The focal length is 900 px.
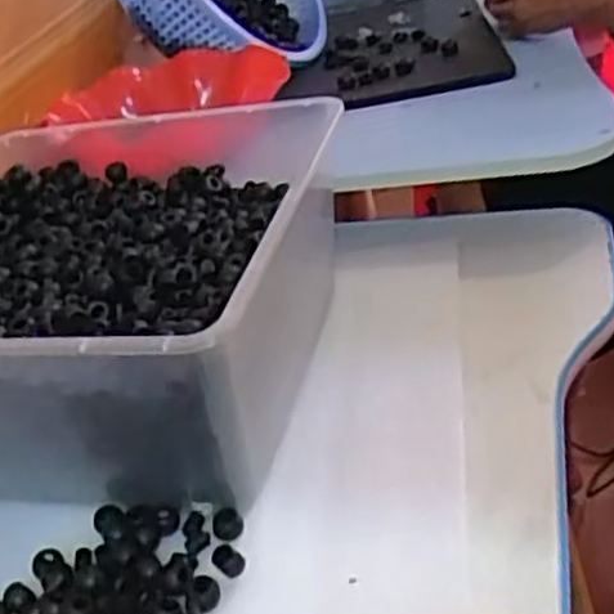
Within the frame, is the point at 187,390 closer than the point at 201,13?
Yes

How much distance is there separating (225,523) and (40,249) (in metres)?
0.238

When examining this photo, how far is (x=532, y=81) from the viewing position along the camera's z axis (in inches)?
32.53

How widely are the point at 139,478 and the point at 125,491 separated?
1.7 centimetres

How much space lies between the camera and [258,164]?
796 millimetres

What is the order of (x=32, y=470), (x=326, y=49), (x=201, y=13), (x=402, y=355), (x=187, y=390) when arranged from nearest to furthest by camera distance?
1. (x=187, y=390)
2. (x=32, y=470)
3. (x=402, y=355)
4. (x=201, y=13)
5. (x=326, y=49)

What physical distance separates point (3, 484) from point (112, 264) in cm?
15.3

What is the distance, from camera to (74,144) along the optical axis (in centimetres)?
74.8

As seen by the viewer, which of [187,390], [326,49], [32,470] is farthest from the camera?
[326,49]

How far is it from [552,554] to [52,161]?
0.505 meters

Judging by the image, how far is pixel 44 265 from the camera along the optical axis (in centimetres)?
58.4

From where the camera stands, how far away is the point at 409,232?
762 millimetres

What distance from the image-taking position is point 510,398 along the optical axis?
0.576m

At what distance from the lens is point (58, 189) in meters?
0.712

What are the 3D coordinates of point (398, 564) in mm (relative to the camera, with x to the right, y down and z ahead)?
(47, 133, 475)

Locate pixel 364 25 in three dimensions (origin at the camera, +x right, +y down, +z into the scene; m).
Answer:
(0.069, -0.335, 1.063)

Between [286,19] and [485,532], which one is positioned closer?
[485,532]

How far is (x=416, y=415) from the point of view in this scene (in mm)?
568

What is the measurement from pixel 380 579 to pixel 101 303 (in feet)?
0.750

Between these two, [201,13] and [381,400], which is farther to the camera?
[201,13]

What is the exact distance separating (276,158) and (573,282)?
0.277 m

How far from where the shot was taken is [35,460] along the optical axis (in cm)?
52.1

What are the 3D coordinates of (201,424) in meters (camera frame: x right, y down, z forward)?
(-0.055, 0.061, 0.470)
